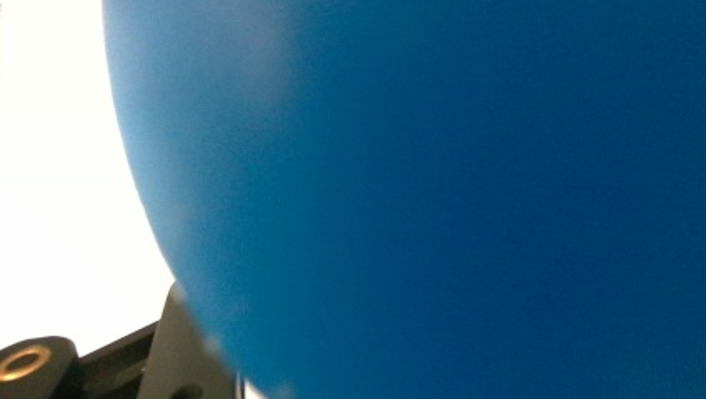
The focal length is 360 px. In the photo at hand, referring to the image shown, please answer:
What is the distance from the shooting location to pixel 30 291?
171mm

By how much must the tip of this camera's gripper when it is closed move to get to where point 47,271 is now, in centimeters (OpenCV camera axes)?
(-15.9, 2.9, 6.5)

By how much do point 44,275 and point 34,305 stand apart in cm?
1.6

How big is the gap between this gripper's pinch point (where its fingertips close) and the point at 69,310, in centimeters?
15.5

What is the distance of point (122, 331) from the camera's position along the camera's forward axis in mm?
159

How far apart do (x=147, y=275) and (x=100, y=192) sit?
0.07 metres

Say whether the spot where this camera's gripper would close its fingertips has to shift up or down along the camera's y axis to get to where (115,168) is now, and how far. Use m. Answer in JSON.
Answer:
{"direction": "up", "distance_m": 0.025}

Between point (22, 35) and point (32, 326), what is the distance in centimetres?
30.2

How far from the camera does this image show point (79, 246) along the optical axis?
0.609 ft

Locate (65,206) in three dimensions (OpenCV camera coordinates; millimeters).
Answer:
(-161, 4, 202)

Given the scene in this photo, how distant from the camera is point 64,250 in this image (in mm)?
185

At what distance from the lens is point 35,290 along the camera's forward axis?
171 millimetres

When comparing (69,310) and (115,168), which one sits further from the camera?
(115,168)

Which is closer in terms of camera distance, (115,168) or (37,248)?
(37,248)

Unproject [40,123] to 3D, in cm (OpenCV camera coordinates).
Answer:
(-21.4, -5.2, 24.7)

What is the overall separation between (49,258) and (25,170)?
0.252 ft

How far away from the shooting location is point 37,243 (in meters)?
0.19

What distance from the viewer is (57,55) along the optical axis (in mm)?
303

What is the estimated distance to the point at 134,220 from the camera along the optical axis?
196 millimetres

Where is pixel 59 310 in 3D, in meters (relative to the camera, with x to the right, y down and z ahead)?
(-0.135, 0.051, 0.165)

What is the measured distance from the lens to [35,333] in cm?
15.9

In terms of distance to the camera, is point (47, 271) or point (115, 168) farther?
point (115, 168)

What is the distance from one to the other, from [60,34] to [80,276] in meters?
0.28
